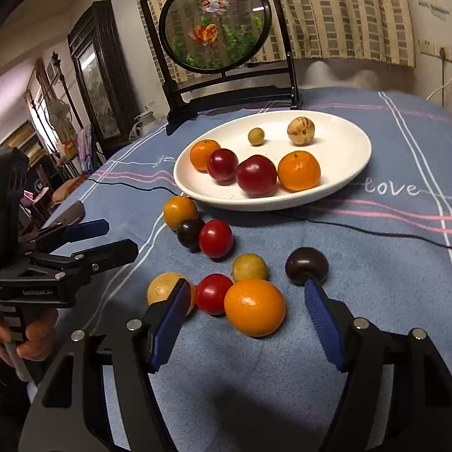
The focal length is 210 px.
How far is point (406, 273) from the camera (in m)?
0.128
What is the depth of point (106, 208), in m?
0.305
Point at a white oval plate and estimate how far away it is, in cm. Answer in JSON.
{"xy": [341, 148], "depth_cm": 25.1}
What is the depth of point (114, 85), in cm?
104.7
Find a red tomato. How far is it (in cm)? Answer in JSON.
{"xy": [212, 291], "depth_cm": 13.9}
